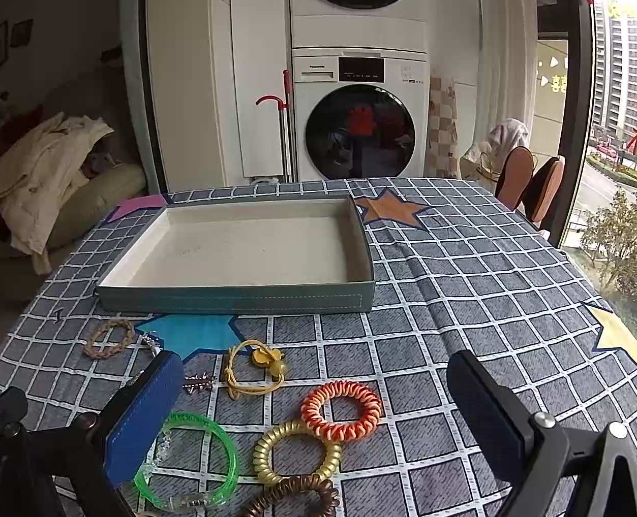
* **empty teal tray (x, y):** (240, 296)
